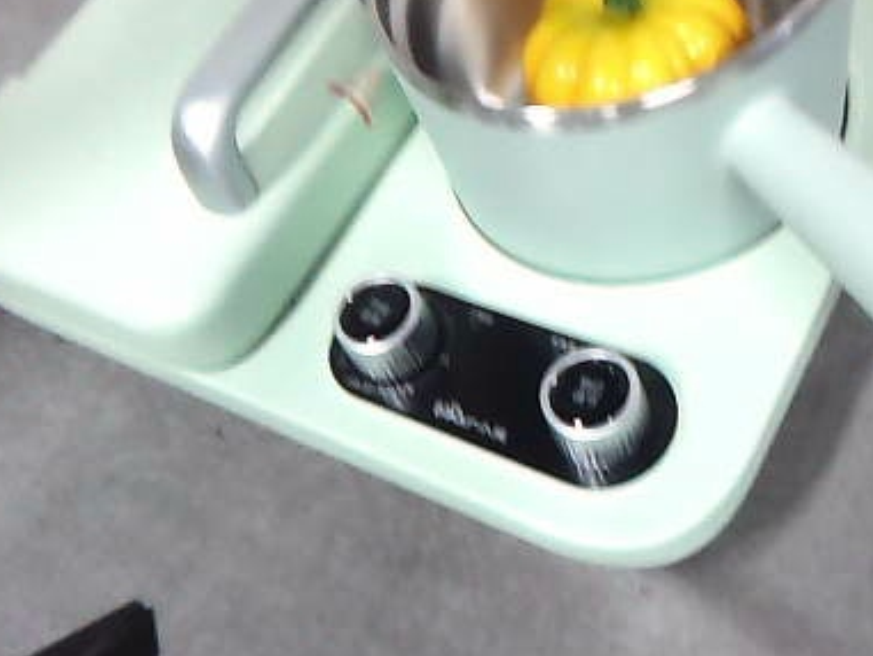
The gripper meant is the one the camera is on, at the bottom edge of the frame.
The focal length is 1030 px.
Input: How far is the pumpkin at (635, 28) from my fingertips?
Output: 10.8 in
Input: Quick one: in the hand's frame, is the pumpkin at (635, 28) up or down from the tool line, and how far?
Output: up 2.3 in
